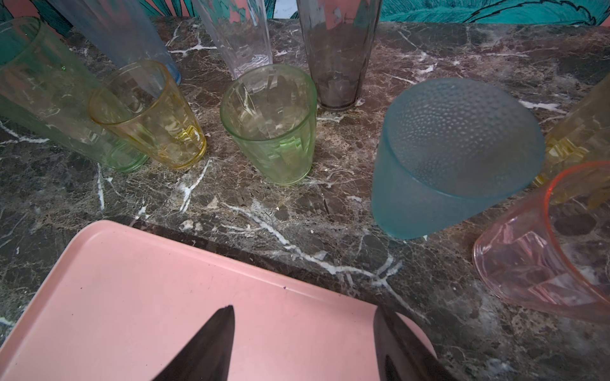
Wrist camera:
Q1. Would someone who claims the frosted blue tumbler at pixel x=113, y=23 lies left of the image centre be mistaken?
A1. no

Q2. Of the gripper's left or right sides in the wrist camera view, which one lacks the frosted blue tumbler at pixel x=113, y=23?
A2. right

